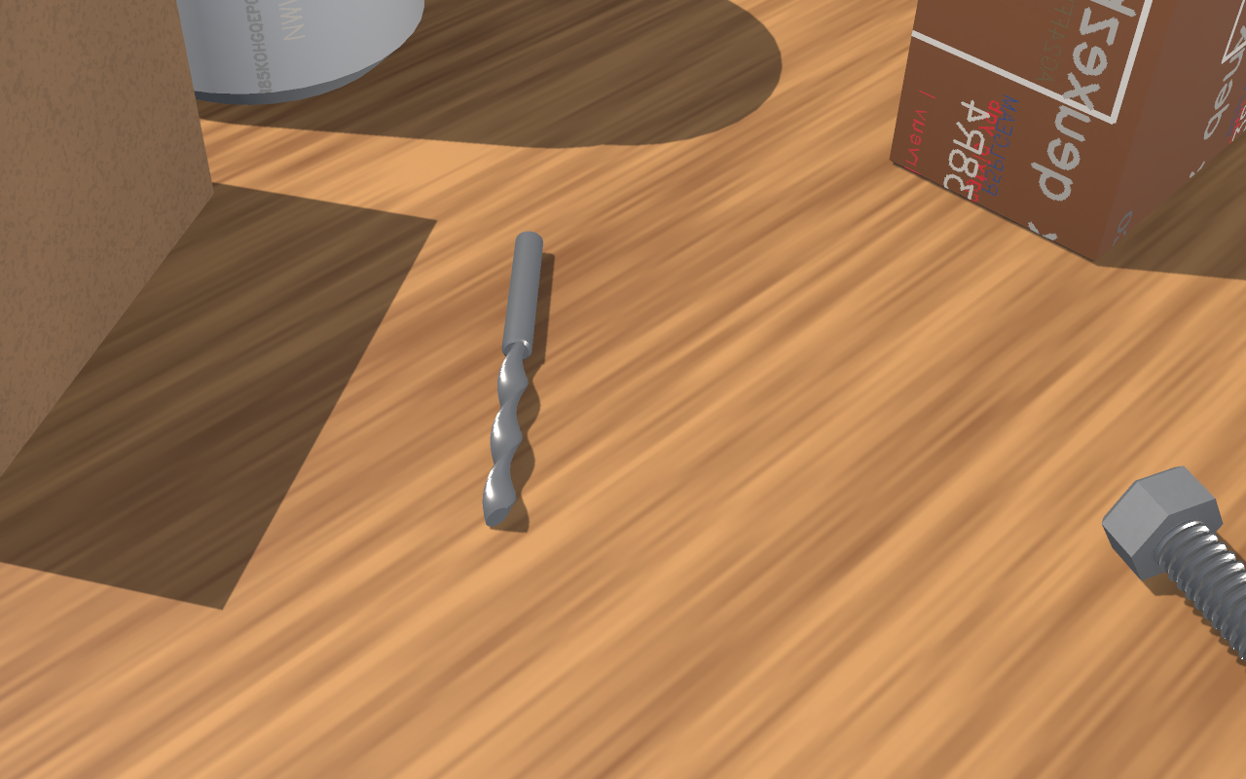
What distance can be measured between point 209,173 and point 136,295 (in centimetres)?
2.7

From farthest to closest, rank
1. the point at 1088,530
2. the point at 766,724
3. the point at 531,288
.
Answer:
the point at 531,288 → the point at 1088,530 → the point at 766,724

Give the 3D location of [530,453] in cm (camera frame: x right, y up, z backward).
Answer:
(-1.3, -0.9, -20.3)

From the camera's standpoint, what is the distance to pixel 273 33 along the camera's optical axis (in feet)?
0.81

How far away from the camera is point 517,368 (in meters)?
0.21

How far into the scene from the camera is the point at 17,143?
0.609 feet

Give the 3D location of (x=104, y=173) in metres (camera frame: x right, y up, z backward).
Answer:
(-0.072, 0.030, -0.207)

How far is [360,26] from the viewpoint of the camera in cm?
25.6

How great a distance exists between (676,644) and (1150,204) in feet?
0.39

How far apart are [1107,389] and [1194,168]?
60mm

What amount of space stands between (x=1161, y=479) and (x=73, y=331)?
0.15 m

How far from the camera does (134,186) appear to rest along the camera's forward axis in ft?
0.71

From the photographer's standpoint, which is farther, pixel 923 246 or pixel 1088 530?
pixel 923 246

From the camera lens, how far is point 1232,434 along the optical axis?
0.686 ft

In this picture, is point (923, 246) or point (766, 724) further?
point (923, 246)

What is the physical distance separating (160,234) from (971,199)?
0.427 feet

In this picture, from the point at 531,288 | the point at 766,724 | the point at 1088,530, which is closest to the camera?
the point at 766,724

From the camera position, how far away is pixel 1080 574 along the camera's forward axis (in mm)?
190

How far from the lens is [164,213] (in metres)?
0.23

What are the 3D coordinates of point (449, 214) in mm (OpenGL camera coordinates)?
(-28, 28, -241)

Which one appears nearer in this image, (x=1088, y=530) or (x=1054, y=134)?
(x=1088, y=530)

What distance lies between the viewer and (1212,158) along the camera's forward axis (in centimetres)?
25.8

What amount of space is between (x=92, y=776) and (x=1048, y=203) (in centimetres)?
16.2
